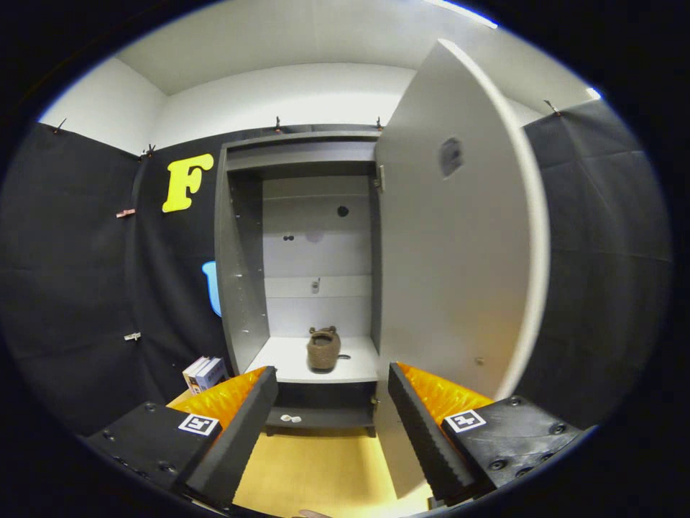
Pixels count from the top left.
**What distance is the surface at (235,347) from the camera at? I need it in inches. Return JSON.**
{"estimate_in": 18.2}

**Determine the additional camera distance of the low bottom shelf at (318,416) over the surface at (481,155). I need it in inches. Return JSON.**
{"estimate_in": 15.0}

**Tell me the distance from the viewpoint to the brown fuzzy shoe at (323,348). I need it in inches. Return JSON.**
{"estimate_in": 21.0}

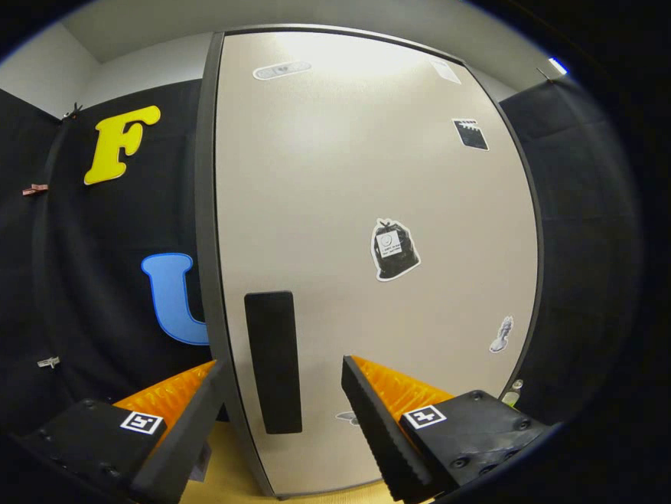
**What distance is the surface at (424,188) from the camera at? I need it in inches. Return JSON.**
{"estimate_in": 8.5}

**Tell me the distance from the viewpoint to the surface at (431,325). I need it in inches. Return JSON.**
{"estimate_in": 8.5}

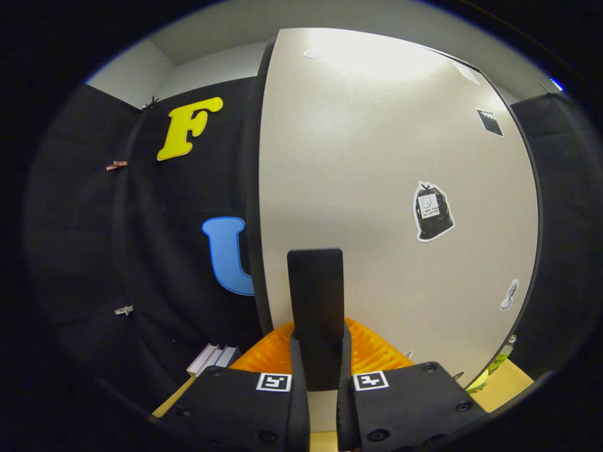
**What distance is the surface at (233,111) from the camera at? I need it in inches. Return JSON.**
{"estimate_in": 23.3}

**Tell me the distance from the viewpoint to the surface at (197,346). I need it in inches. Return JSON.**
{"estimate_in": 24.3}

